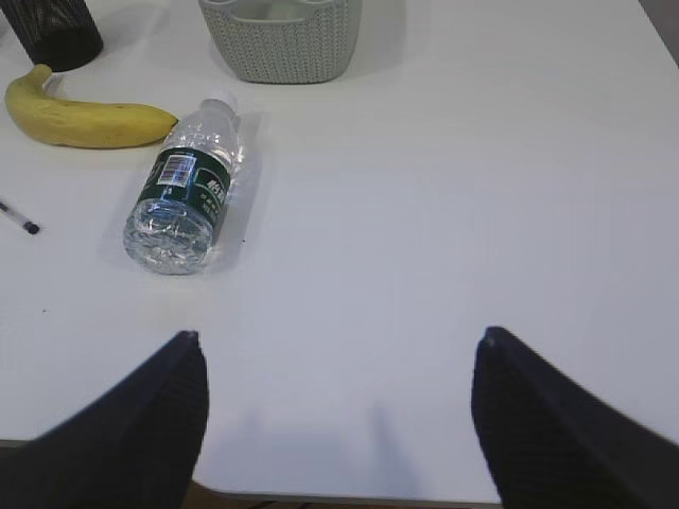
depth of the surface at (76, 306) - 15.4 in
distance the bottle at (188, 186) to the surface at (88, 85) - 10.8 in
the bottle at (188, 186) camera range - 15.1 in
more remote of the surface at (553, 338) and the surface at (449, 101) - the surface at (449, 101)
